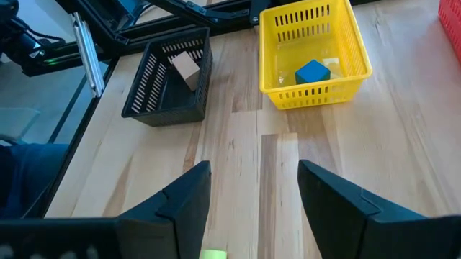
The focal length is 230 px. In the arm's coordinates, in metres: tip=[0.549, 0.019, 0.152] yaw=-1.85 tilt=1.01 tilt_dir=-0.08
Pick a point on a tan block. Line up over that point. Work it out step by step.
Tan block: pixel (186, 68)
Spot straight below the gripper: (293, 235)
Gap right in the picture: about -0.127 m
Gap up in the picture: about 0.238 m
Picture right, in the arm's axes = (cos(yaw), sin(yaw)) = (cos(-1.85), sin(-1.85)) = (-0.276, -0.961)
Picture up, in the arm's axes = (-sin(yaw), cos(yaw)) = (0.961, -0.276)
Move = gap right * picture right + gap up * picture up = -0.127 * (-0.276, -0.961) + 0.238 * (0.961, -0.276) = (0.264, 0.056) m
New position = tip + move = (0.549, 0.019) + (0.264, 0.056) = (0.813, 0.075) m
Length of the move = sqrt(0.264^2 + 0.056^2) = 0.270 m
Lined up before the move (within 0.02 m)? 0.270 >= 0.02, so no
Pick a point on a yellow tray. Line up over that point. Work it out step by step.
Yellow tray: pixel (317, 43)
Spot straight below the gripper: (293, 235)
Gap right in the picture: about 0.072 m
Gap up in the picture: about 0.258 m
Picture right, in the arm's axes = (cos(yaw), sin(yaw)) = (cos(-1.85), sin(-1.85)) = (-0.276, -0.961)
Picture up, in the arm's axes = (-sin(yaw), cos(yaw)) = (0.961, -0.276)
Move = gap right * picture right + gap up * picture up = 0.072 * (-0.276, -0.961) + 0.258 * (0.961, -0.276) = (0.228, -0.140) m
New position = tip + move = (0.549, 0.019) + (0.228, -0.140) = (0.777, -0.121) m
Length of the move = sqrt(0.228^2 + (-0.140)^2) = 0.268 m
Lined up before the move (within 0.02 m)? 0.268 >= 0.02, so no
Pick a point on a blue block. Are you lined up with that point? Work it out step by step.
Blue block: pixel (311, 72)
Spot straight below the gripper: (293, 235)
Gap right in the picture: about 0.049 m
Gap up in the picture: about 0.173 m
Picture right, in the arm's axes = (cos(yaw), sin(yaw)) = (cos(-1.85), sin(-1.85)) = (-0.276, -0.961)
Picture up, in the arm's axes = (-sin(yaw), cos(yaw)) = (0.961, -0.276)
Move = gap right * picture right + gap up * picture up = 0.049 * (-0.276, -0.961) + 0.173 * (0.961, -0.276) = (0.153, -0.095) m
New position = tip + move = (0.549, 0.019) + (0.153, -0.095) = (0.702, -0.076) m
Length of the move = sqrt(0.153^2 + (-0.095)^2) = 0.180 m
Lined up (within 0.02 m)? 0.180 >= 0.02, so no
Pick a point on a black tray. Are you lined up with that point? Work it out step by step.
Black tray: pixel (169, 83)
Spot straight below the gripper: (293, 235)
Gap right in the picture: about -0.175 m
Gap up in the picture: about 0.251 m
Picture right, in the arm's axes = (cos(yaw), sin(yaw)) = (cos(-1.85), sin(-1.85)) = (-0.276, -0.961)
Picture up, in the arm's axes = (-sin(yaw), cos(yaw)) = (0.961, -0.276)
Move = gap right * picture right + gap up * picture up = -0.175 * (-0.276, -0.961) + 0.251 * (0.961, -0.276) = (0.290, 0.099) m
New position = tip + move = (0.549, 0.019) + (0.290, 0.099) = (0.839, 0.118) m
Length of the move = sqrt(0.290^2 + 0.099^2) = 0.306 m
Lined up (within 0.02 m)? 0.306 >= 0.02, so no
